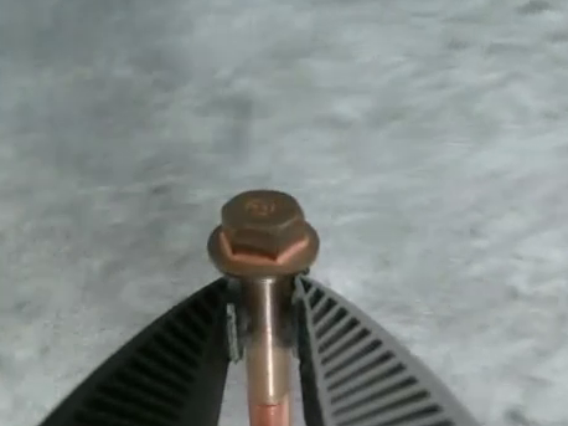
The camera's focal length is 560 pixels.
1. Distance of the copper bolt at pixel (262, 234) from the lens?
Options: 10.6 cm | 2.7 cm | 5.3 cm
10.6 cm
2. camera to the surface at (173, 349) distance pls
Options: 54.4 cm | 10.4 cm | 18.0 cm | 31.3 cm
10.4 cm
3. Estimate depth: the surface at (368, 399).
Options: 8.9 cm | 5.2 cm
8.9 cm
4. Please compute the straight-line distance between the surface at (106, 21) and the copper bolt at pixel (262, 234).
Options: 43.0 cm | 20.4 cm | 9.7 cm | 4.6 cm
9.7 cm
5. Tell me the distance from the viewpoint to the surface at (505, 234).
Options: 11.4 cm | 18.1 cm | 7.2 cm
18.1 cm
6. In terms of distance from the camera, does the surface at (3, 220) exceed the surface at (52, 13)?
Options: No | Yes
Yes
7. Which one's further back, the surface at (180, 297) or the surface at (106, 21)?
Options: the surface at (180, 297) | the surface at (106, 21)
the surface at (180, 297)
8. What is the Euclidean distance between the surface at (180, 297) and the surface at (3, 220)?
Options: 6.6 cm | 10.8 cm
6.6 cm
